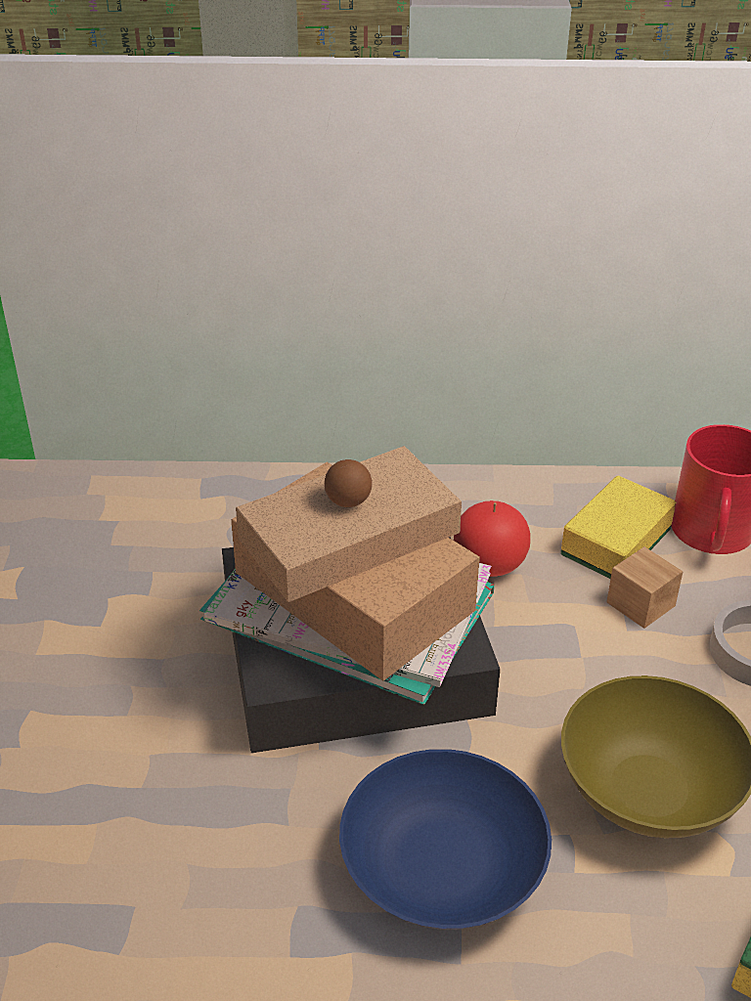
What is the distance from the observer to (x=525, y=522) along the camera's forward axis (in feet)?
3.975

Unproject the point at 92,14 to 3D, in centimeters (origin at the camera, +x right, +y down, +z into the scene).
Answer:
(-81.4, -140.0, 354.0)

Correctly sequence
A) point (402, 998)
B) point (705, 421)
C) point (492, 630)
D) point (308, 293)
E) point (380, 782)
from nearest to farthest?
point (402, 998) → point (380, 782) → point (492, 630) → point (308, 293) → point (705, 421)

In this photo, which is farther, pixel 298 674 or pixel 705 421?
pixel 705 421

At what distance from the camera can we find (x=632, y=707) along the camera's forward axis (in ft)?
3.500

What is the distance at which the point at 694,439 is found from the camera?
125.7 centimetres

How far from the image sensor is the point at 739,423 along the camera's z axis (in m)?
1.566

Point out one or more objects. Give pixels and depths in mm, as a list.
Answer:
- bowl [657,756]: 1055 mm
- block [643,587]: 1154 mm

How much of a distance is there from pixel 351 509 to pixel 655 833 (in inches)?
13.84

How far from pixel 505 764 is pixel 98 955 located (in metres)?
0.363

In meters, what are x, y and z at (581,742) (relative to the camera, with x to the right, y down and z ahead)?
(0.174, 0.205, 1.041)

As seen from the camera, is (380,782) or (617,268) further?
(617,268)

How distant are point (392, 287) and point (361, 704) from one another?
584 mm

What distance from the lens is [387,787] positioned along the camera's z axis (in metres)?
1.005

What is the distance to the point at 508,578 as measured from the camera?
123.2cm

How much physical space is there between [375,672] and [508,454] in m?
0.645

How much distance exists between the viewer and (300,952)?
916 mm

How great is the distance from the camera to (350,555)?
0.999 meters
